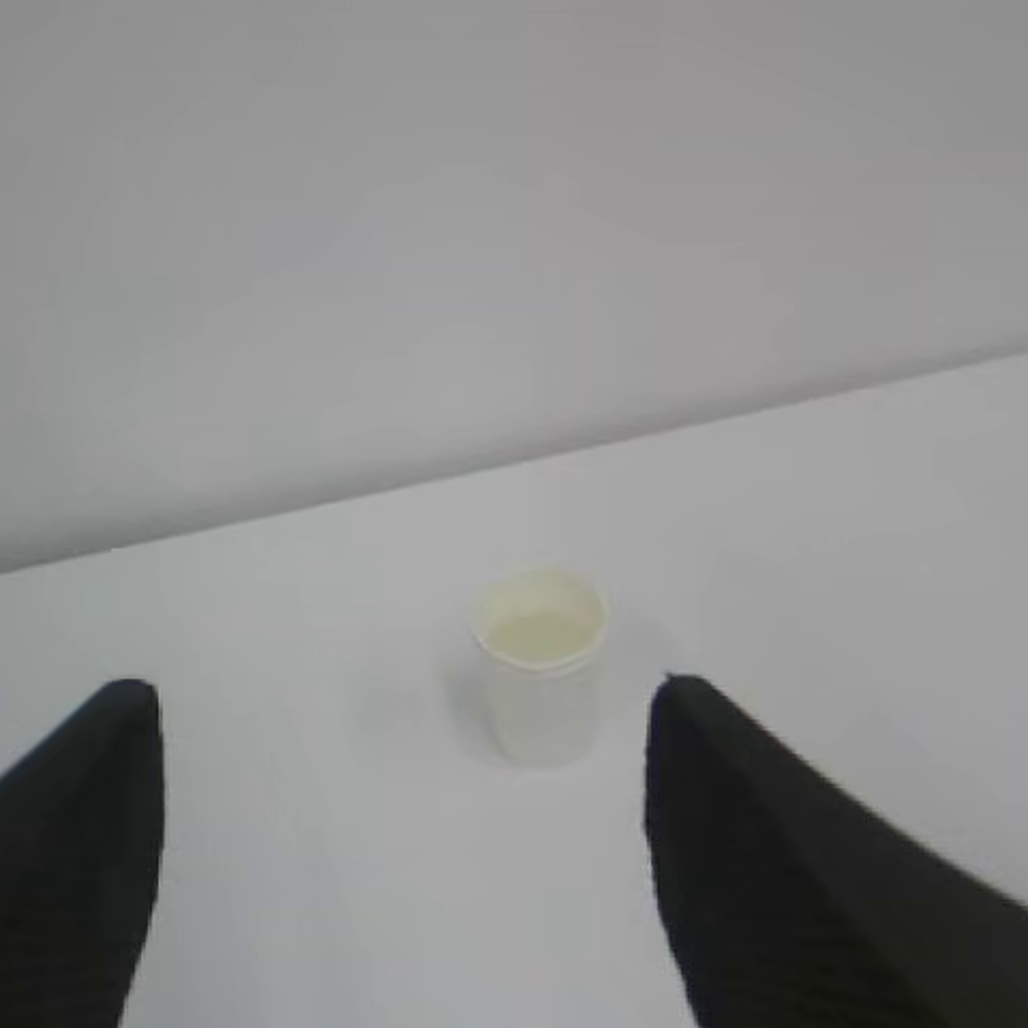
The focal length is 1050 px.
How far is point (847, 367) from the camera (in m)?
0.799
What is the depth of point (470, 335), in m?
0.727
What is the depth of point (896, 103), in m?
0.673
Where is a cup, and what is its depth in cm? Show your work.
Position in the image: (540, 622)
Opposite edges: (539, 568), (539, 765)
Apparent span = 765 - 568 = 197 px
True span ~ 9.8 cm
Depth = focal length * true span / apparent span = 1050 * 9.8 / 197 = 52.2 cm
